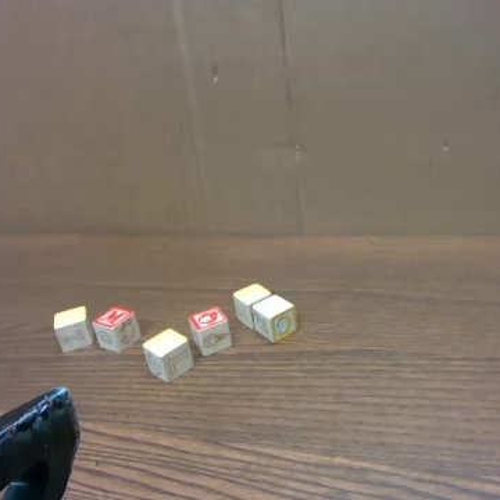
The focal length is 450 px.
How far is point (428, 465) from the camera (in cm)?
29.3
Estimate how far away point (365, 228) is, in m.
0.633
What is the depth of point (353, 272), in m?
0.542
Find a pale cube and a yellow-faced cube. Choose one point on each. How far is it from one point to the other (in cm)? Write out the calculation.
Pale cube: pixel (272, 311), depth ≈ 42.7 cm
Yellow-faced cube: pixel (71, 324), depth ≈ 44.4 cm
Difference in the image plane ≈ 20.1 cm
Depth difference = 44.4 - 42.7 = 1.7 cm
Distance = √(difference in the image plane² + depth difference²) = √(20.1² + 1.7²) = 20.2 cm
